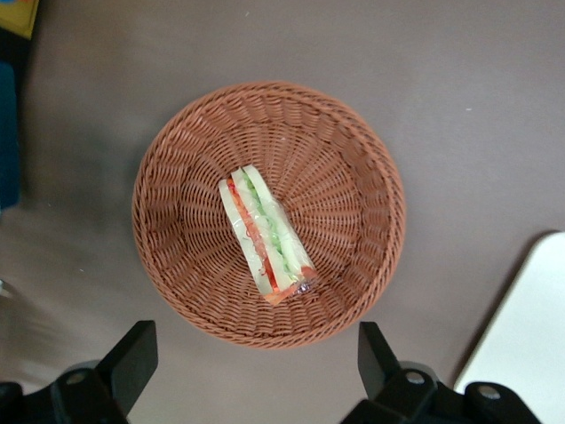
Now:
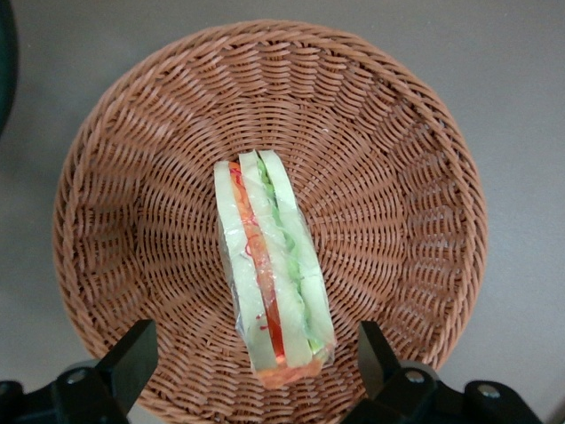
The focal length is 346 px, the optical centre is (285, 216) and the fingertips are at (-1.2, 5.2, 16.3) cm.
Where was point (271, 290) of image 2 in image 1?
[264, 253]
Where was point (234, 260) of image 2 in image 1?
[241, 242]
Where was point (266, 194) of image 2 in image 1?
[252, 196]
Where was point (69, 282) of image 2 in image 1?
[147, 256]
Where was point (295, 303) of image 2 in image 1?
[277, 257]
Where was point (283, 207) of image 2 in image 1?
[263, 202]
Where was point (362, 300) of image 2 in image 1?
[339, 243]
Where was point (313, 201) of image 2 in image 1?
[287, 188]
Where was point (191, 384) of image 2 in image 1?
[229, 313]
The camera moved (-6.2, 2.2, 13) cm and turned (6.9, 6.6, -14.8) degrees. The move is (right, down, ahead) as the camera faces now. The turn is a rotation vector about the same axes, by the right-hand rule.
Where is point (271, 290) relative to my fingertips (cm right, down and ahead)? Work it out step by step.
Match in image 1: (264, 253)
Lens distortion: small
Without the rotation = (264, 253) rotated by (-6.9, -6.6, 14.8) degrees = (209, 284)
Shift in x = 209 - 271 = -62 px
Pixels from centre = 209 - 285 = -76 px
Depth = (focal length * move right - pixels from centre * move ahead) / shift = (346 * (-6.2) - (-76) * 13) / (-62) = (-2145.2 - (-988)) / (-62) = -1157.2 / (-62) = 18.7 cm
Right of the camera = (x - centre x) * depth / focal length = (271 - 285) * 18.7 / 346 = -0.8 cm
Down from the camera = (y - centre y) * depth / focal length = (290 - 216) * 18.7 / 346 = 4.0 cm
From the fingertips = (right, down, depth) - fingertips = (-0.8, 4.0, 18.7) - (-1.2, 5.2, 16.3) = (0.4, -1.2, 2.4) cm
Between the fingers? no
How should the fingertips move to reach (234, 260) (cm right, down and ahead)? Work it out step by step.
Match in image 1: (241, 242)
Lens distortion: small
Without the rotation = (241, 242) rotated by (-6.9, -6.6, 14.8) degrees = (188, 267)
Shift in x = 188 - 234 = -46 px
Pixels from centre = 188 - 285 = -97 px
Depth = (focal length * move right - pixels from centre * move ahead) / shift = (346 * (-6.2) - (-97) * 13) / (-46) = (-2145.2 - (-1261)) / (-46) = -884.2 / (-46) = 19.2 cm
Right of the camera = (x - centre x) * depth / focal length = (234 - 285) * 19.2 / 346 = -2.8 cm
Down from the camera = (y - centre y) * depth / focal length = (260 - 216) * 19.2 / 346 = 2.4 cm
From the fingertips = (right, down, depth) - fingertips = (-2.8, 2.4, 19.2) - (-1.2, 5.2, 16.3) = (-1.6, -2.8, 2.9) cm
Between the fingers? no
